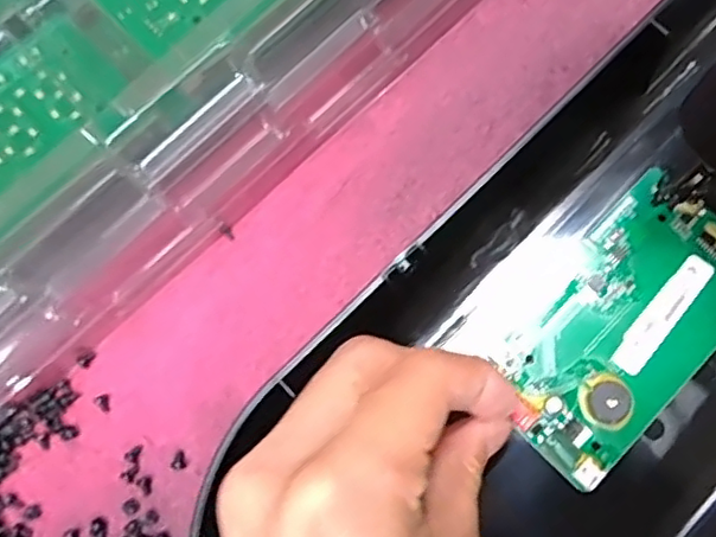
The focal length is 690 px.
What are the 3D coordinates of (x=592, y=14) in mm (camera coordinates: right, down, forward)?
(97, -105, 280)

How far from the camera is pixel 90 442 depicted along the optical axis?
0.865 ft

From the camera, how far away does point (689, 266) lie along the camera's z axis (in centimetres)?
23.8

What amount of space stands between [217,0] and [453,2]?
0.307 feet

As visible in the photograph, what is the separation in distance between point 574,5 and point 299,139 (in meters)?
0.127

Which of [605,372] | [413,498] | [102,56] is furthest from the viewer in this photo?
[102,56]

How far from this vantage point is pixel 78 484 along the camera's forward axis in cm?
26.0

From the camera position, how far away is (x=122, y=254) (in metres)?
0.256

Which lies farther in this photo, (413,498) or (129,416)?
(129,416)

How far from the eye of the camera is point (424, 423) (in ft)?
0.536

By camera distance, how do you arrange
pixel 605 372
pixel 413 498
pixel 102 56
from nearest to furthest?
pixel 413 498, pixel 605 372, pixel 102 56

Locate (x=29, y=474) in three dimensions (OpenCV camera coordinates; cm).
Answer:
(-11.6, 7.4, 26.3)

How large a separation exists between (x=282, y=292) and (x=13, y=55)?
0.415ft

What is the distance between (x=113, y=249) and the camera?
0.831ft

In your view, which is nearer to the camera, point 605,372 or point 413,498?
point 413,498

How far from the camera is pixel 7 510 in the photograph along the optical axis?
261 mm

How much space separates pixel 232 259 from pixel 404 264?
0.294ft

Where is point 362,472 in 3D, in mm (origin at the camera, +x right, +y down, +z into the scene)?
(1, 43, 146)

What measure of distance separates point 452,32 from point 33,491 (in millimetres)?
236

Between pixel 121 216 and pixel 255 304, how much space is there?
0.055m

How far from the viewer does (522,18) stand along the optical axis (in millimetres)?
284

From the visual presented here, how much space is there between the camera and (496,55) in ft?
0.925
